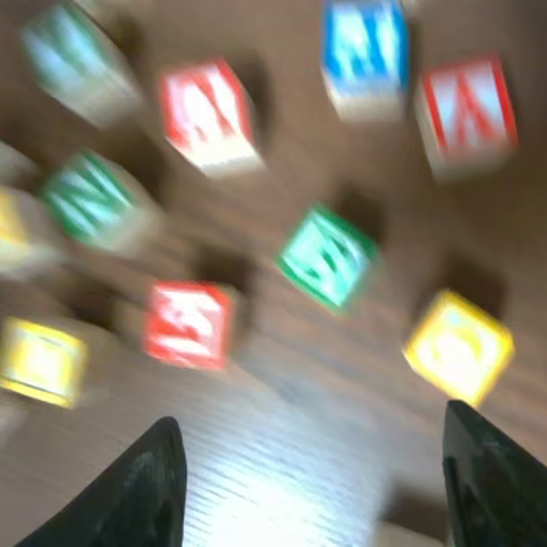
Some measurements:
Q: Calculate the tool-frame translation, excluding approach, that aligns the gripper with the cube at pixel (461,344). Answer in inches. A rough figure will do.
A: Aligning the claw with the cube at pixel (461,344) in the gripper's frame takes 2 inches right and 1 inch down.
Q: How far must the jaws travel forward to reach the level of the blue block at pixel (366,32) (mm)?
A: Moving straight along its axis, the tool tip reaches the level of the blue block at pixel (366,32) after 142 millimeters.
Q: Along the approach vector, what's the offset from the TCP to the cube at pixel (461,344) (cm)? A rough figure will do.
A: The axial distance from the jaws to the cube at pixel (461,344) is 8 centimeters.
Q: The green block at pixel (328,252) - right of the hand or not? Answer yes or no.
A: Yes.
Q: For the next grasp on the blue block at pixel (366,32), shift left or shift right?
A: Relative to the gripper, the blue block at pixel (366,32) is on the right.
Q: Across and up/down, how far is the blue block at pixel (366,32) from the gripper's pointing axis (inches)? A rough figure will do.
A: The in-plane displacement from the gripper axis to the blue block at pixel (366,32) amounts to 1 inch right and 3 inches up.
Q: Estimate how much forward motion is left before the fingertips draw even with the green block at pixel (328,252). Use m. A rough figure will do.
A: Only counting the approach direction, the green block at pixel (328,252) is forward of the fingertip plane by 0.10 meters.
